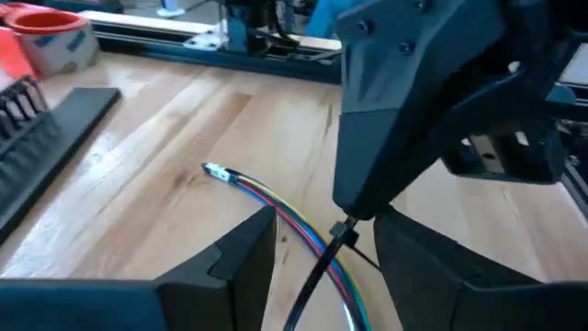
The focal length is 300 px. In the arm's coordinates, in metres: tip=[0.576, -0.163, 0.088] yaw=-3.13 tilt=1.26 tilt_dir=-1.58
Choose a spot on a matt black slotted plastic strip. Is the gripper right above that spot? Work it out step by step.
Matt black slotted plastic strip: at (70, 122)
Where the gripper would land: (323, 219)
Offset right in the picture ≈ -0.229 m
Offset up in the picture ≈ 0.182 m
Picture right, in the arm's axes = (cos(yaw), sin(yaw)) = (cos(-3.13), sin(-3.13)) = (-1.000, -0.012)
Picture up, in the arm's axes = (-sin(yaw), cos(yaw)) = (0.012, -1.000)
Move = offset right × picture right + offset up × picture up = -0.229 × (-1.000, -0.012) + 0.182 × (0.012, -1.000) = (0.231, -0.179) m
Target = tip + move = (0.576, -0.163) + (0.231, -0.179) = (0.807, -0.342) m
Distance to move = √(0.231² + (-0.179)²) = 0.292 m
Lined up (within 0.02 m)? 0.292 ≥ 0.02, so no
